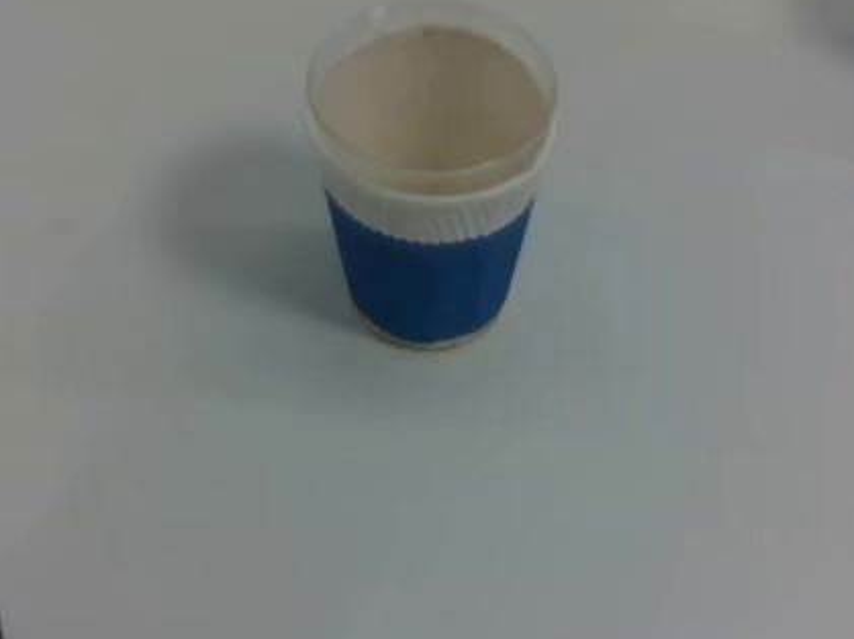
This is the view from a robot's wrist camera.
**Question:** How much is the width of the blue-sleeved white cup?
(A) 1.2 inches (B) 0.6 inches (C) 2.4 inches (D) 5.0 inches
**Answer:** C

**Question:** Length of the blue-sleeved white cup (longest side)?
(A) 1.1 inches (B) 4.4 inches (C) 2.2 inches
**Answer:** B

